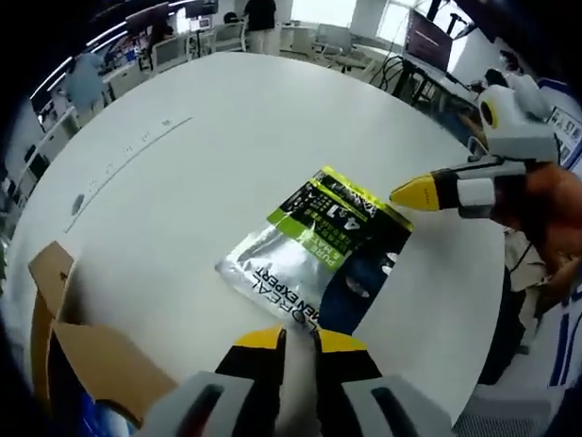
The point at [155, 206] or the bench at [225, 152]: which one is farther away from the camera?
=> the bench at [225, 152]
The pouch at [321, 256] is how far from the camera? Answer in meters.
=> 0.165 meters
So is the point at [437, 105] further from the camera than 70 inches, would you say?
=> no
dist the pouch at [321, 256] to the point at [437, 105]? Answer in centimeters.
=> 158.6 centimeters
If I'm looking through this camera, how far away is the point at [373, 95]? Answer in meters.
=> 0.385 meters
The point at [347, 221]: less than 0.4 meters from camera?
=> yes
